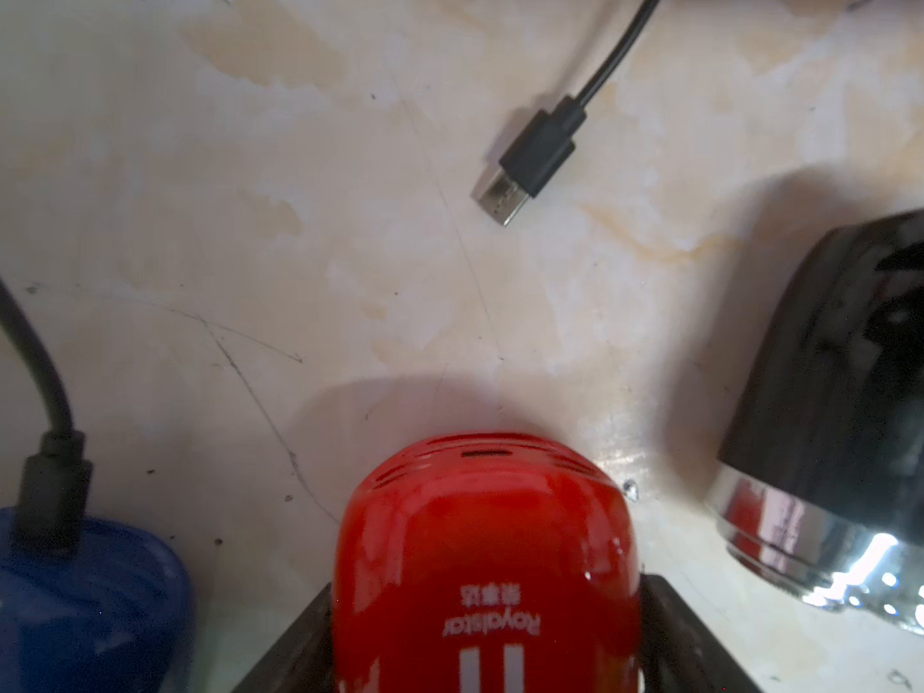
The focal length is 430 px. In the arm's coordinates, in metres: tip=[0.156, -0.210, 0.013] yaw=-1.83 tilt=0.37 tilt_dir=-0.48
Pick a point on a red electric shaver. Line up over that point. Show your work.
Red electric shaver: at (488, 562)
Where the gripper would land: (488, 611)
Error right in the image ≈ -0.002 m
Error up in the image ≈ 0.024 m
Image right, in the arm's axes = (cos(yaw), sin(yaw)) = (cos(-1.83), sin(-1.83)) = (-0.256, -0.967)
Image up, in the arm's axes = (-sin(yaw), cos(yaw)) = (0.967, -0.256)
Move = error right * image right + error up * image up = -0.002 * (-0.256, -0.967) + 0.024 * (0.967, -0.256) = (0.024, -0.004) m
New position = tip + move = (0.156, -0.210) + (0.024, -0.004) = (0.180, -0.214) m
Length of the move = sqrt(0.024^2 + (-0.004)^2) = 0.024 m
Lined up to begin with (within 0.02 m)? 0.024 >= 0.02, so no
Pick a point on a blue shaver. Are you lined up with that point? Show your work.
Blue shaver: at (17, 629)
Where the gripper would land: (488, 611)
Error right in the image ≈ -0.074 m
Error up in the image ≈ 0.015 m (as if seen from straight overhead; perspective puts the point's pixel below the landing spot)
Image right, in the arm's axes = (cos(yaw), sin(yaw)) = (cos(-1.83), sin(-1.83)) = (-0.256, -0.967)
Image up, in the arm's axes = (-sin(yaw), cos(yaw)) = (0.967, -0.256)
Move = error right * image right + error up * image up = -0.074 * (-0.256, -0.967) + 0.015 * (0.967, -0.256) = (0.033, 0.068) m
New position = tip + move = (0.156, -0.210) + (0.033, 0.068) = (0.189, -0.142) m
Length of the move = sqrt(0.033^2 + 0.068^2) = 0.076 m
Lined up (within 0.02 m)? 0.076 >= 0.02, so no
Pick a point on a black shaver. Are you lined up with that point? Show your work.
Black shaver: at (899, 423)
Where the gripper would land: (488, 611)
Error right in the image ≈ 0.064 m
Error up in the image ≈ 0.044 m
Image right, in the arm's axes = (cos(yaw), sin(yaw)) = (cos(-1.83), sin(-1.83)) = (-0.256, -0.967)
Image up, in the arm's axes = (-sin(yaw), cos(yaw)) = (0.967, -0.256)
Move = error right * image right + error up * image up = 0.064 * (-0.256, -0.967) + 0.044 * (0.967, -0.256) = (0.026, -0.073) m
New position = tip + move = (0.156, -0.210) + (0.026, -0.073) = (0.182, -0.283) m
Length of the move = sqrt(0.026^2 + (-0.073)^2) = 0.077 m
Lined up (within 0.02 m)? 0.077 >= 0.02, so no
